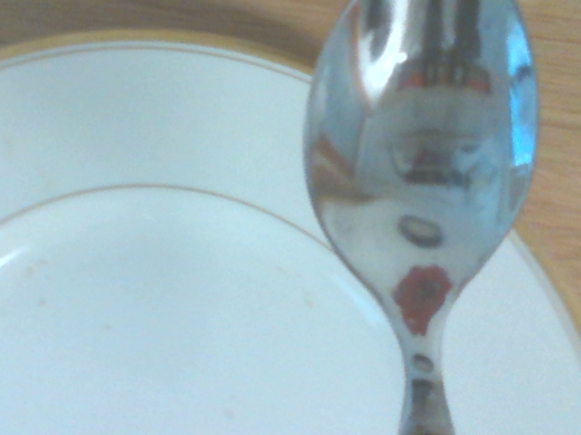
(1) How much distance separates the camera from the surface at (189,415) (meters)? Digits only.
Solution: 0.269
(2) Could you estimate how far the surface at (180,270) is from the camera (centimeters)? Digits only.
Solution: 27.1
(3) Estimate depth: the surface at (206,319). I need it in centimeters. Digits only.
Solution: 27.1
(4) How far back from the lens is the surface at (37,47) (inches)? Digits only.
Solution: 10.1
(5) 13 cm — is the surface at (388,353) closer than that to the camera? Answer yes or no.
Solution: no
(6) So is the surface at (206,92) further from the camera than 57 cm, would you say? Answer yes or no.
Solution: no
